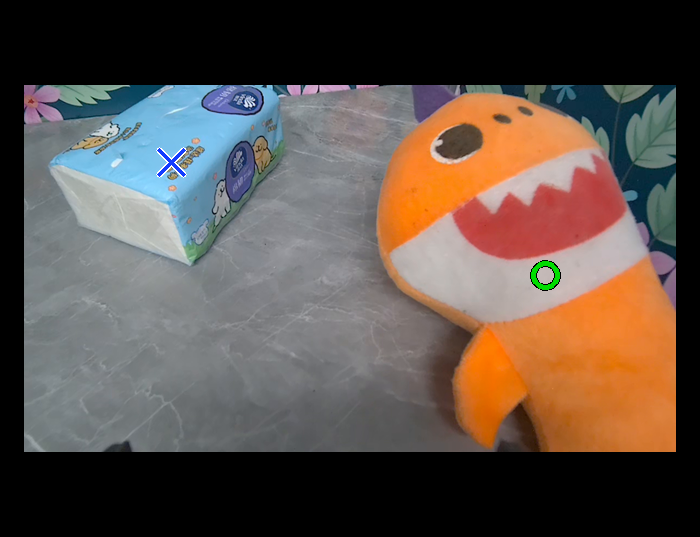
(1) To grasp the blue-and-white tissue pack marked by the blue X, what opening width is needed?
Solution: 10.6 cm
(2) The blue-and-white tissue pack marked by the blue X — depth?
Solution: 21.9 cm
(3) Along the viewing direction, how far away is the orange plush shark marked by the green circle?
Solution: 14.8 cm
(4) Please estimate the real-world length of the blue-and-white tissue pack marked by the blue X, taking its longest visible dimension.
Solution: 15.7 cm
